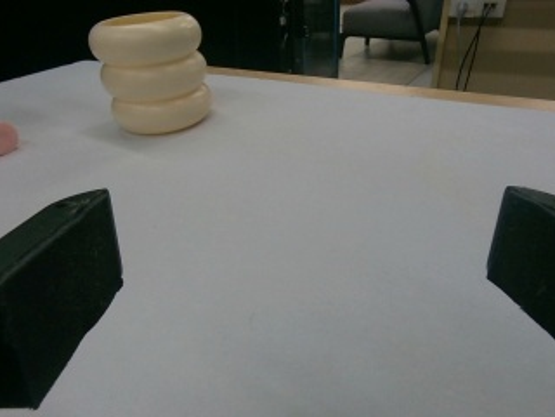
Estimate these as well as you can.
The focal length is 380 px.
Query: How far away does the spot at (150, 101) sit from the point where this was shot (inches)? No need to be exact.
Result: 14
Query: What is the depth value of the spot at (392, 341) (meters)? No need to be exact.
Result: 0.16
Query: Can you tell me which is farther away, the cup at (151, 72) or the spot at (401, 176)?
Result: cup at (151, 72)
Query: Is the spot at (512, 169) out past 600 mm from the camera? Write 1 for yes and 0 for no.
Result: 0
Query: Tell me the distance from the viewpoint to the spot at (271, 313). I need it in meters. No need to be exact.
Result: 0.18
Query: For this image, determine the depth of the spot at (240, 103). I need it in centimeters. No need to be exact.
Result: 44
